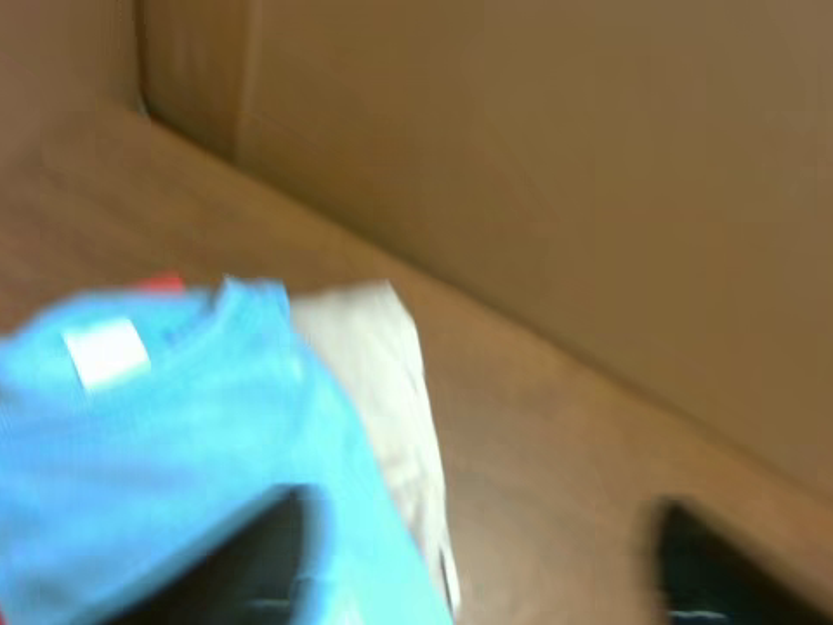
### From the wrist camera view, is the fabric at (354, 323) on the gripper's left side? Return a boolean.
true

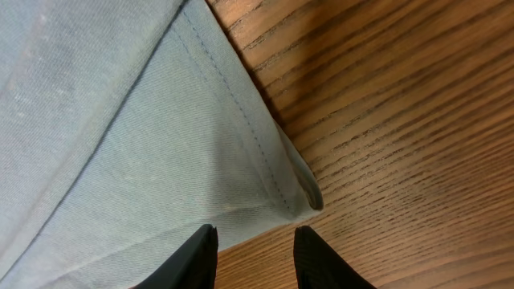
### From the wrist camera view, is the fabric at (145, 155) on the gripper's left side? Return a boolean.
true

